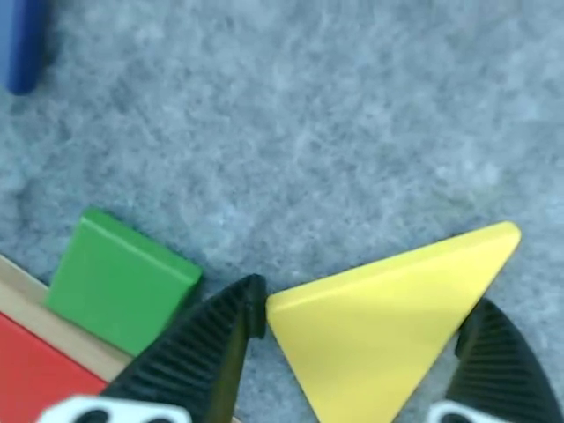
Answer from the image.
lens-to-yellow triangle at pixel 388,308 distance	11 centimetres
depth at point 293,165	10 centimetres
point 496,201 depth	10 centimetres
point 500,293 distance from lens	11 centimetres
straight-line distance the yellow triangle at pixel 388,308 to point 462,393	3 centimetres
